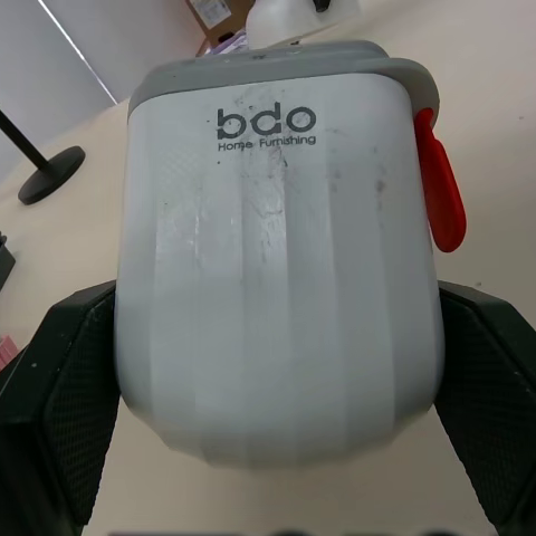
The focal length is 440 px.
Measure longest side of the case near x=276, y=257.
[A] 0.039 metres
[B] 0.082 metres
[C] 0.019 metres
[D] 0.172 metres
[B]

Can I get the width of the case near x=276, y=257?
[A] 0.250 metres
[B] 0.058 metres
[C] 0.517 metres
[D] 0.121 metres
[B]

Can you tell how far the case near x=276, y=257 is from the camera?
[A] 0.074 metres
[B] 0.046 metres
[A]

